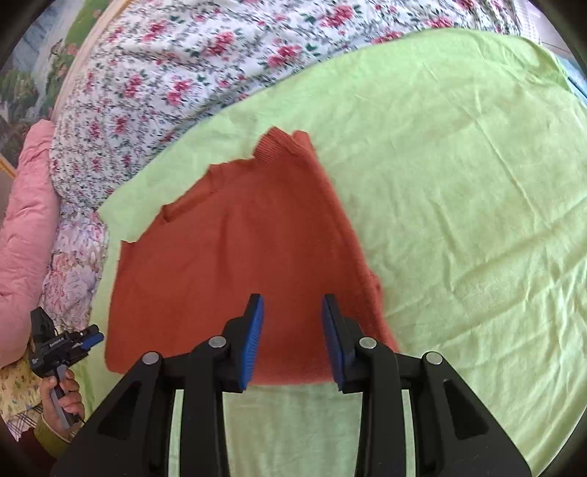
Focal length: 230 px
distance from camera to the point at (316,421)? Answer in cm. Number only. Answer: 12.9
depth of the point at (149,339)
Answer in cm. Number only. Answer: 24.0
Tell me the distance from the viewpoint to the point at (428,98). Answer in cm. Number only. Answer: 19.7
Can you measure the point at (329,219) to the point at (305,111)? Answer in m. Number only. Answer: 0.199
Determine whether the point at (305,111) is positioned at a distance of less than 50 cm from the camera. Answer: yes
